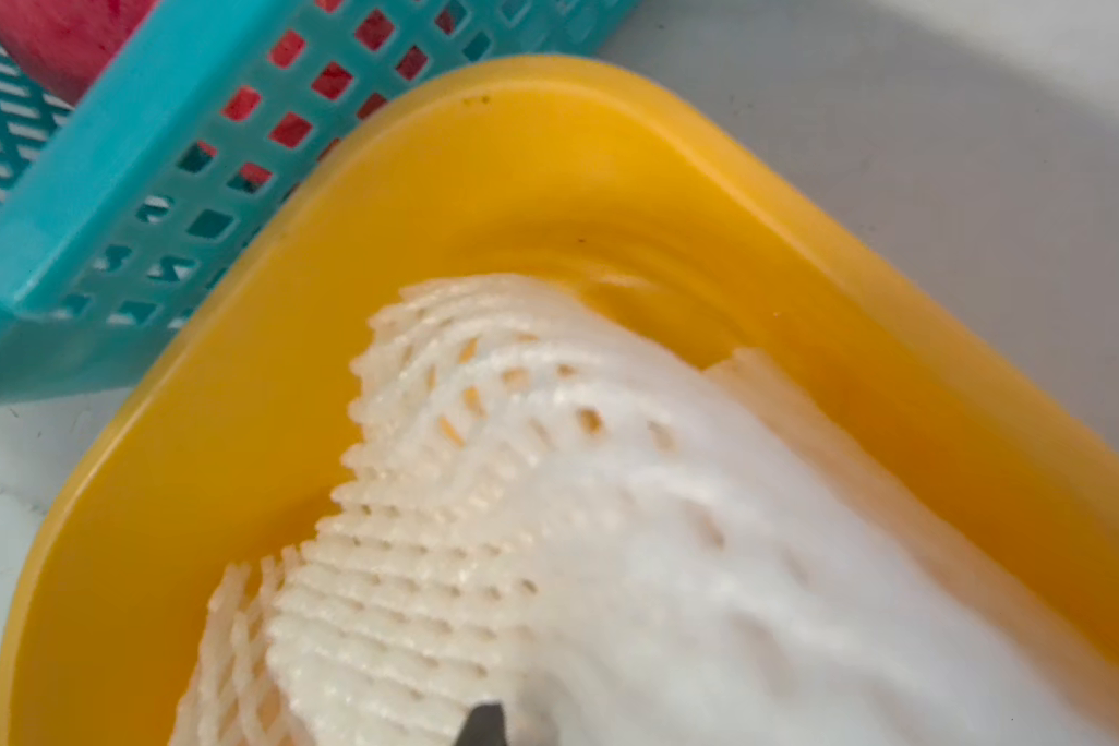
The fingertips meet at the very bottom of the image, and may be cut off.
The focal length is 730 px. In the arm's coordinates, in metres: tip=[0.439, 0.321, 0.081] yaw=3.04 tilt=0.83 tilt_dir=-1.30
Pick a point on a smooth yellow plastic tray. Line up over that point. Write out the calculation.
Smooth yellow plastic tray: pixel (533, 167)
Spot straight below the gripper: (573, 741)
Error right in the picture: about -0.012 m
Error up in the picture: about 0.084 m
Picture right, in the arm's axes = (cos(yaw), sin(yaw)) = (cos(3.04), sin(3.04)) = (-0.995, 0.101)
Picture up, in the arm's axes = (-sin(yaw), cos(yaw)) = (-0.101, -0.995)
Move = error right * picture right + error up * picture up = -0.012 * (-0.995, 0.101) + 0.084 * (-0.101, -0.995) = (0.003, -0.085) m
New position = tip + move = (0.439, 0.321) + (0.003, -0.085) = (0.442, 0.236) m
Distance to move = sqrt(0.003^2 + (-0.085)^2) = 0.085 m
Lined up to begin with (within 0.02 m)? 0.085 >= 0.02, so no
